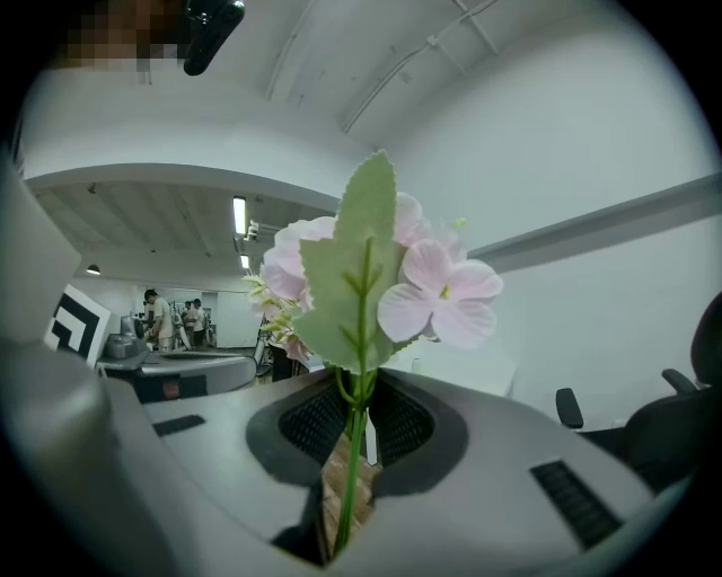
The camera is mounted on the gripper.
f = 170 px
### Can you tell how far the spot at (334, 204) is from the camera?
about 132.4 cm

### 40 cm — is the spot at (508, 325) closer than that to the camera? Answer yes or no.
no

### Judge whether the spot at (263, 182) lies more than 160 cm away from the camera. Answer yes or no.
no

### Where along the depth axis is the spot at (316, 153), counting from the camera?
about 119.0 cm

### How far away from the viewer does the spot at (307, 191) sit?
about 113.0 cm

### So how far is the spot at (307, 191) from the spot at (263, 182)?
about 32.0 cm

